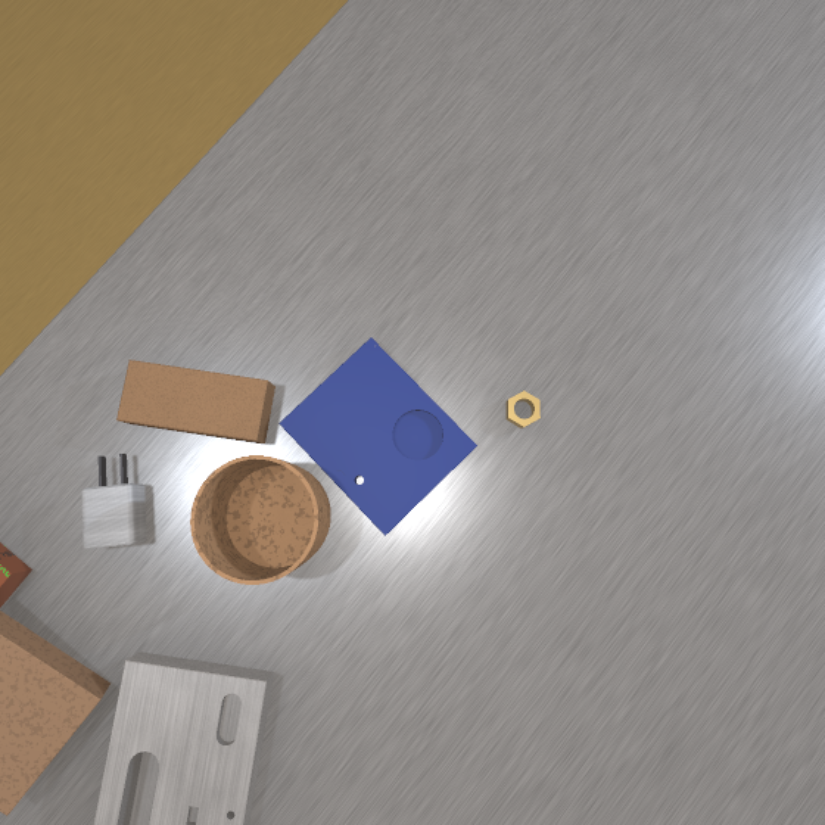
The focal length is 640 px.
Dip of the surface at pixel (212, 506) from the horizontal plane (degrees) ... 89
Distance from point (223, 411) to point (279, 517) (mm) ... 71
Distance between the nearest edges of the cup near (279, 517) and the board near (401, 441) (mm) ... 7
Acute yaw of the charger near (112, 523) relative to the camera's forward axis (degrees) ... 6
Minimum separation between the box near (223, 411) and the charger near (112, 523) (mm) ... 18
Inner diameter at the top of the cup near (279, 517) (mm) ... 62
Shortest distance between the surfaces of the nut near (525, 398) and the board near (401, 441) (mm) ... 26
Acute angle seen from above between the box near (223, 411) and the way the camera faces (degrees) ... 82
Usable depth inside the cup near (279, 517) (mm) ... 54
